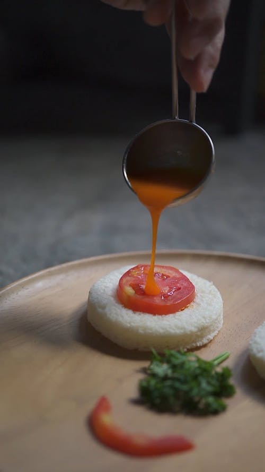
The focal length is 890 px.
The round white bread slice at 155,325 appears at a camera distance of 18.5 inches.
The drip of orange sauce appears at a camera distance of 19.1 inches.
The metal ladle appears at a camera distance of 19.8 inches.
The ladle handle at 175,75 appears at a camera distance of 19.4 inches.
The green herb garnish appears at a camera distance of 16.9 inches.
The red pepper slice at 129,439 appears at a camera distance of 16.1 inches.
Taking its longest dimension, the green herb garnish measures about 1.8 inches.
